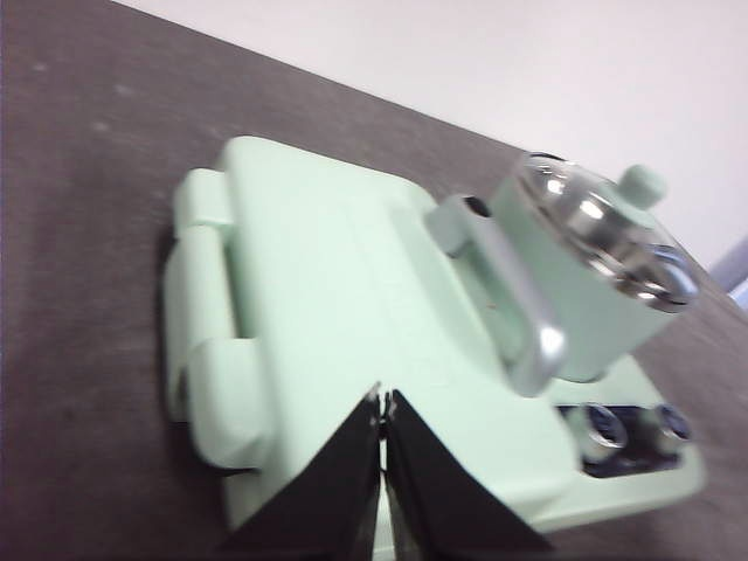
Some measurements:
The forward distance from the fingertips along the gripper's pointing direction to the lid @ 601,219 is 236 millimetres.
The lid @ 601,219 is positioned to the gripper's right.
